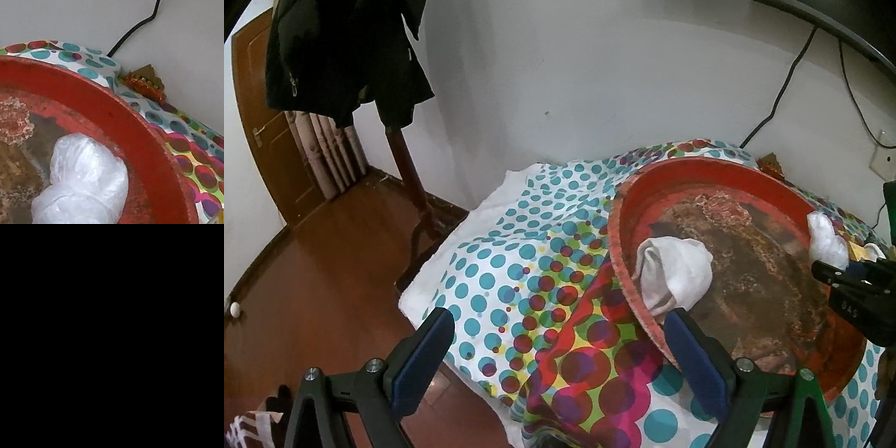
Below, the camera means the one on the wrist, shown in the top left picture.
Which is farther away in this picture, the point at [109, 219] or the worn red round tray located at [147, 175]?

worn red round tray located at [147, 175]

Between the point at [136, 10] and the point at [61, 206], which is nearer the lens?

point at [61, 206]

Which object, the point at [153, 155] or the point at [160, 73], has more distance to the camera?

point at [160, 73]

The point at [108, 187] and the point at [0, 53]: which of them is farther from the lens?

point at [0, 53]

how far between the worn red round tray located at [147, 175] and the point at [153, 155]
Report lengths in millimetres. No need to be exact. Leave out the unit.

18

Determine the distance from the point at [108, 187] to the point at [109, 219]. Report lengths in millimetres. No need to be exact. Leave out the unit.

18

